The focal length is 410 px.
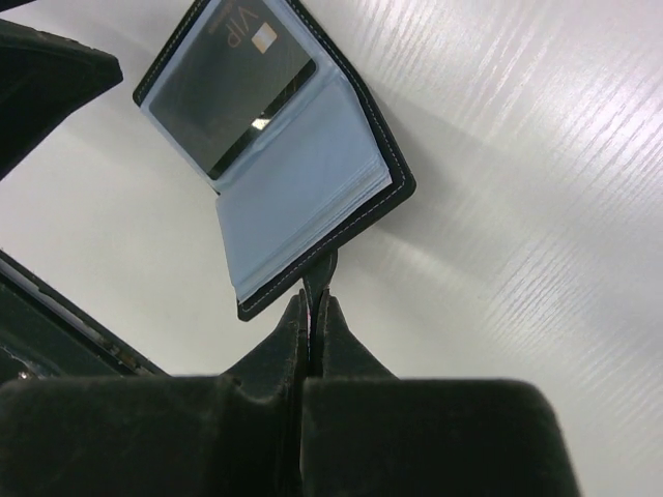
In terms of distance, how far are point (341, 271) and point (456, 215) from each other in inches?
2.68

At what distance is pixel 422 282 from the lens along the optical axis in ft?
0.691

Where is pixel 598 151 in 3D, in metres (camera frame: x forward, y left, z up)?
(0.167, -0.110, 0.041)

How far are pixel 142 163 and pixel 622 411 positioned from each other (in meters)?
0.295

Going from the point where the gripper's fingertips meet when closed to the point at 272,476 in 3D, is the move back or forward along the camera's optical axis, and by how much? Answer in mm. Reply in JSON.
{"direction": "back", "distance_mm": 90}

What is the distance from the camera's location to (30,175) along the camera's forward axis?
0.927 feet

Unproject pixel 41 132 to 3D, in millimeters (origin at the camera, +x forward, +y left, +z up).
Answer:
(158, 115, 47)

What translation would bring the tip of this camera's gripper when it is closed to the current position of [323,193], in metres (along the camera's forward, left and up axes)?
(0.019, -0.002, 0.043)

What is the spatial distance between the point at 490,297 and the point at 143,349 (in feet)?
0.812

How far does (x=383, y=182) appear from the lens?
0.153m

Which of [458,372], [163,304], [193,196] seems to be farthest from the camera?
[163,304]

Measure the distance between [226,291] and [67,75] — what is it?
143mm

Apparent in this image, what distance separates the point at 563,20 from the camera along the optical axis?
0.157m

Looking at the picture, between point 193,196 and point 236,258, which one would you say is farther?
point 193,196

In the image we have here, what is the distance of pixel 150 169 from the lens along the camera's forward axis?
0.807ft

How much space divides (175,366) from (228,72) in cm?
20.7

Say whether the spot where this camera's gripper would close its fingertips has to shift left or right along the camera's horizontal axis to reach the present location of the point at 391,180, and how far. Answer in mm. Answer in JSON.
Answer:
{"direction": "right", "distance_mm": 27}

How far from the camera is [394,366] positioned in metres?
0.233

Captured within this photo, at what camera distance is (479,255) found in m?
0.197

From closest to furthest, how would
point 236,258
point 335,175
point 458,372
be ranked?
1. point 335,175
2. point 236,258
3. point 458,372

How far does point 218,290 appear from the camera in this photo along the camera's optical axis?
0.849 feet

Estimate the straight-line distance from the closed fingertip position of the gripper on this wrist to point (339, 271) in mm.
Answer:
76

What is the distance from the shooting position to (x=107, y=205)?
0.878 ft

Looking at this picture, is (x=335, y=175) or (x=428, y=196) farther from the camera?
(x=428, y=196)

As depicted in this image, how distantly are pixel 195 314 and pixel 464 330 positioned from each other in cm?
17.2

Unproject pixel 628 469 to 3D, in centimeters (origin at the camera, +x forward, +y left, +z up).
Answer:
(20.6, -15.1, -11.2)

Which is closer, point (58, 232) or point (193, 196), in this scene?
point (193, 196)
